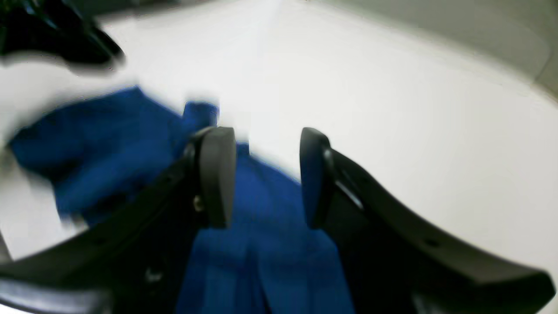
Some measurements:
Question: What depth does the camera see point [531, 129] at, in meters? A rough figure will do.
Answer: 0.40 m

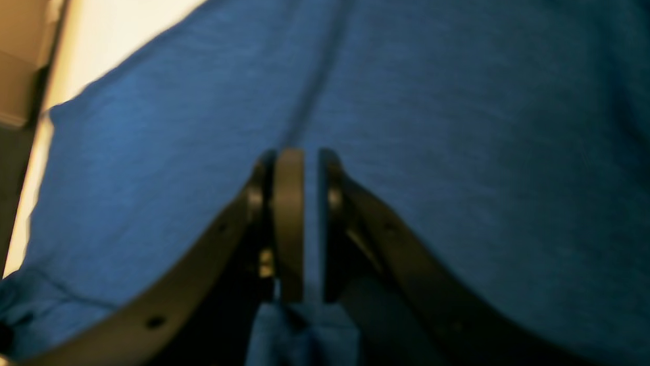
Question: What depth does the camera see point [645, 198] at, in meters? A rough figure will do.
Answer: 0.13 m

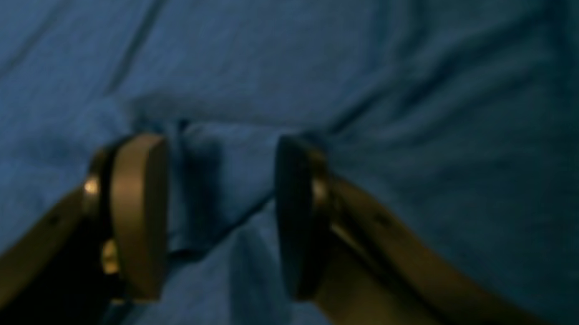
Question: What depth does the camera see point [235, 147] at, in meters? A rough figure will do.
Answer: 0.20 m

